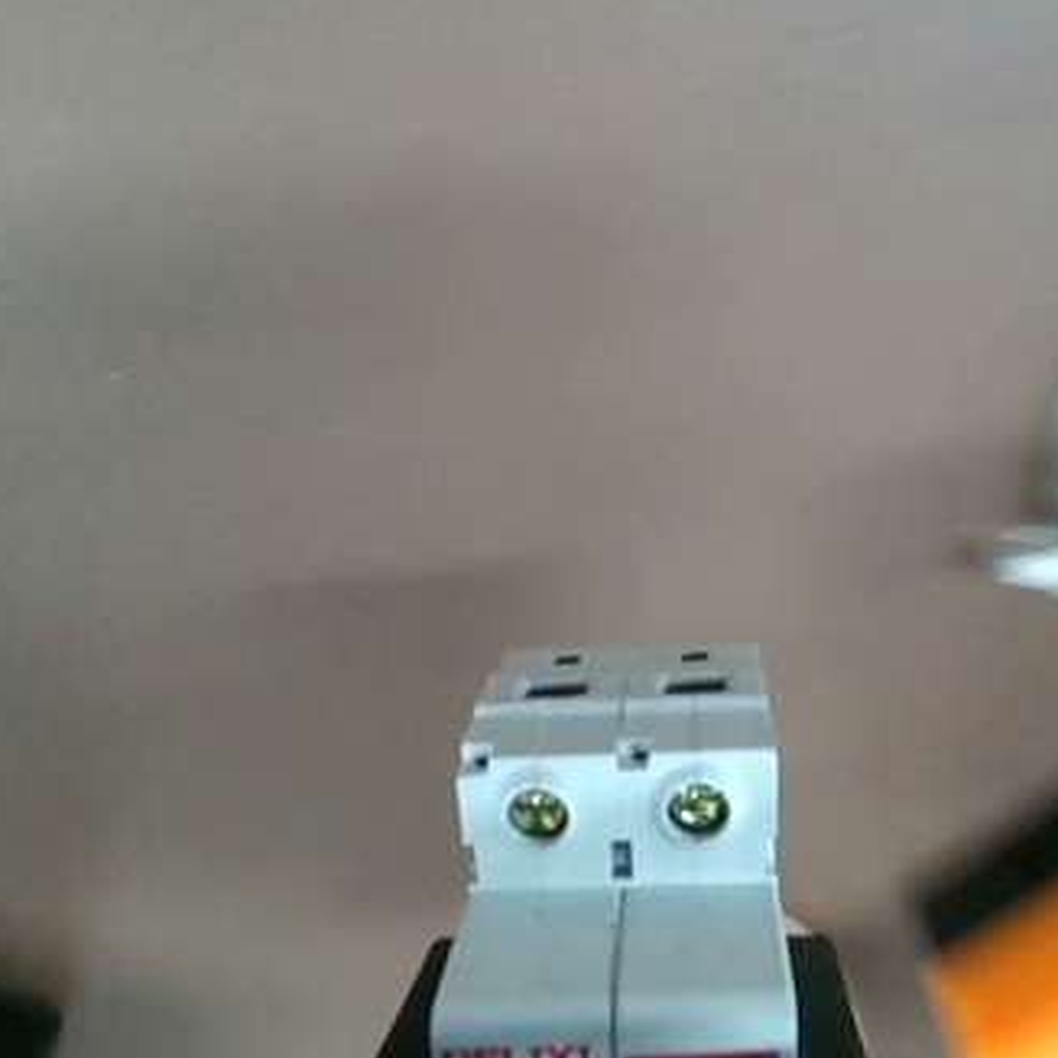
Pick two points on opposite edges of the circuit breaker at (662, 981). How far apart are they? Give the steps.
Physical size ≈ 3.6 cm
Opposite edges: (446, 981), (793, 981)
Size in the image = 793 − 446 = 347 px
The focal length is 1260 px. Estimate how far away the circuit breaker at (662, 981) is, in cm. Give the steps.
Distance from the camera = focal length × physical size ÷ size in the image = 1260 × 3.6 ÷ 347 = 13.1 cm
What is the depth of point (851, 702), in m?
0.278
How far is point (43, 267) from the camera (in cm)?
23.5
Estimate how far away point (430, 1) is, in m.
0.224
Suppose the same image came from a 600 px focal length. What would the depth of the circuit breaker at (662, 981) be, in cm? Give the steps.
Distance from the camera = focal length × physical size ÷ size in the image = 600 × 3.6 ÷ 347 = 6.2 cm
